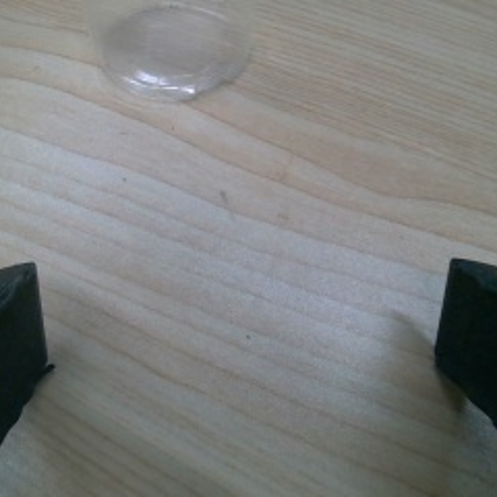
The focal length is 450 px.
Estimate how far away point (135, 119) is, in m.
0.133
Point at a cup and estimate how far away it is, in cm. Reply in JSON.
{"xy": [174, 46], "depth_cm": 14.6}
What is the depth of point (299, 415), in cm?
9.5
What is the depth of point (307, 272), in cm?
11.0
